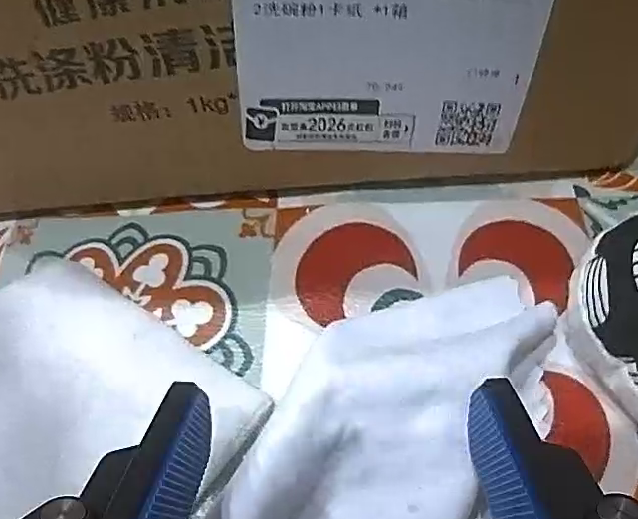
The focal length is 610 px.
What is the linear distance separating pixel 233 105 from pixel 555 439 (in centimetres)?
11.3

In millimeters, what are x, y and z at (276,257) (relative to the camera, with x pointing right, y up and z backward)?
(-12, 1, -170)

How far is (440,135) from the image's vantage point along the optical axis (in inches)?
6.29

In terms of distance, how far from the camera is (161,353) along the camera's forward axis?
0.148 metres

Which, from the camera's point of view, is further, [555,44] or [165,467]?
[555,44]

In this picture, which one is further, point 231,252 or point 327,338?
point 231,252

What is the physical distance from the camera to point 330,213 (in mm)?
177

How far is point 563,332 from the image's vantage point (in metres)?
0.147

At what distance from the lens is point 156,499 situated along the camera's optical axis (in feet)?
0.284

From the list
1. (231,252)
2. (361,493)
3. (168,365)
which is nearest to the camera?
(361,493)

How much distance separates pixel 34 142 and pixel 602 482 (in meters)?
0.172

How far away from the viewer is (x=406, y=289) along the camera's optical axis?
6.31 inches

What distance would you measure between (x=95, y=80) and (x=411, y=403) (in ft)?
0.353

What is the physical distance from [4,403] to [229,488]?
56 mm

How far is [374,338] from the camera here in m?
0.136

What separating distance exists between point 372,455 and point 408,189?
84mm

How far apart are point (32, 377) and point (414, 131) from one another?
11.6cm

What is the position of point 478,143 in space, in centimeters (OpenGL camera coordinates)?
(4.4, 3.1, -16.2)

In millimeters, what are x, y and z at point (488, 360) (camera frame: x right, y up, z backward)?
(37, -22, -131)

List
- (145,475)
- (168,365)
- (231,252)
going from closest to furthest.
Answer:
(145,475) → (168,365) → (231,252)

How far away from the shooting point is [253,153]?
0.165m

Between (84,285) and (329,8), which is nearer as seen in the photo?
(329,8)

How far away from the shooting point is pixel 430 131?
159 mm
